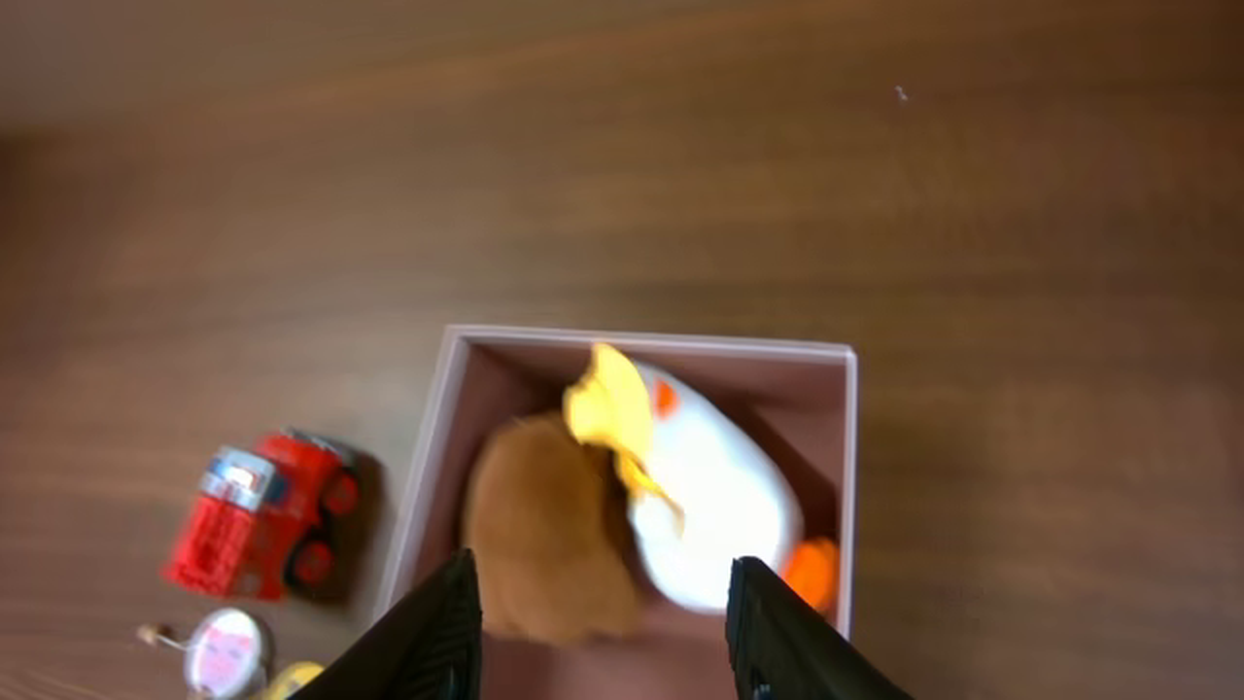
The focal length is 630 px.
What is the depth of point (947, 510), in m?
0.31
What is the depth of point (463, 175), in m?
0.47
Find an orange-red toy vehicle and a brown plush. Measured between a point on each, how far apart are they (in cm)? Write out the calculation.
Orange-red toy vehicle: at (278, 489), depth ≈ 35.3 cm
Brown plush: at (547, 512), depth ≈ 28.3 cm
Difference across the image ≈ 15.9 cm
Depth difference = 35.3 − 28.3 = 7.0 cm
Straight-line distance = √(difference across the image² + depth difference²) = √(15.9² + 7.0²) = 17.4 cm
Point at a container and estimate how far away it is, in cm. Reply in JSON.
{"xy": [780, 382], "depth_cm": 29.7}
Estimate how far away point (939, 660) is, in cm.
28.6
